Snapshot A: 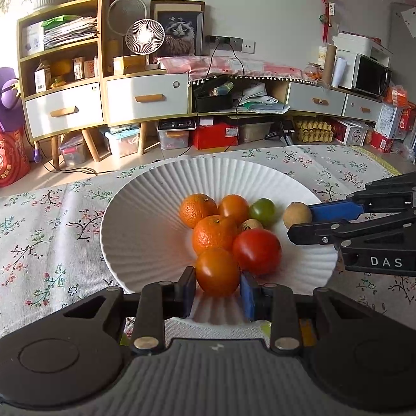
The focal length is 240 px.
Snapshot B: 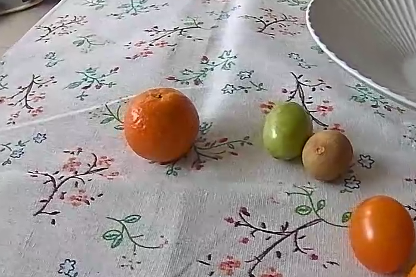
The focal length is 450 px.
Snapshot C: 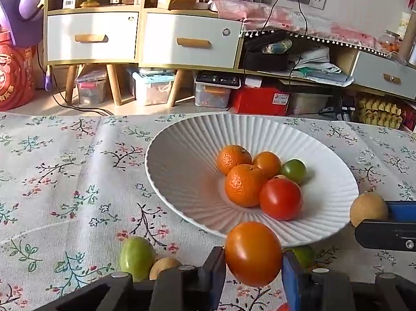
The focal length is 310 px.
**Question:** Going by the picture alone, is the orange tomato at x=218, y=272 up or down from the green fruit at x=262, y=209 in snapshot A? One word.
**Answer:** down

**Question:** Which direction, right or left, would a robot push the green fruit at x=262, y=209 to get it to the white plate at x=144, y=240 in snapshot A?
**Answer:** left

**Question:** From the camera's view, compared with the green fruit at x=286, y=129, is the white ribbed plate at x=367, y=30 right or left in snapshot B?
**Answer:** right

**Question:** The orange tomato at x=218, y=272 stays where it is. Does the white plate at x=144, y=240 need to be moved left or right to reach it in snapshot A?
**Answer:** right

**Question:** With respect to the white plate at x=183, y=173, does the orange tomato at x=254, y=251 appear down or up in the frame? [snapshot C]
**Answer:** down

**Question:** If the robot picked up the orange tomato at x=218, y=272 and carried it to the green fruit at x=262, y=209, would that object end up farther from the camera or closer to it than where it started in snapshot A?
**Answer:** farther

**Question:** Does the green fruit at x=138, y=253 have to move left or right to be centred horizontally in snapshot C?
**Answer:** right

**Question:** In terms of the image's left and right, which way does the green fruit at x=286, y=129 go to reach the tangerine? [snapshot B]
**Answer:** left

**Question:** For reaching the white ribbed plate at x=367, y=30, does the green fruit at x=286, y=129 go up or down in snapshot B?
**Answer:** up

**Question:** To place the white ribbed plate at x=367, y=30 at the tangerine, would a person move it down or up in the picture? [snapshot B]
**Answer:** down

